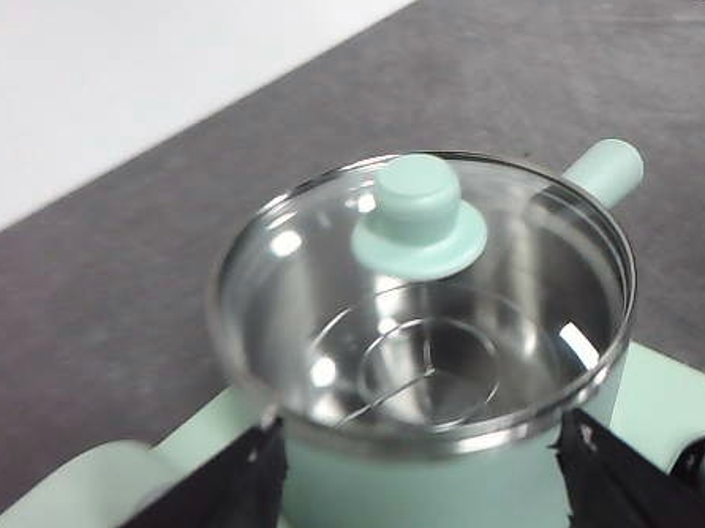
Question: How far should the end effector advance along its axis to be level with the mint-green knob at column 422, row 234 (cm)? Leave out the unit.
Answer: 13

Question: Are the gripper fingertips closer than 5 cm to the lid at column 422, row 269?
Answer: no

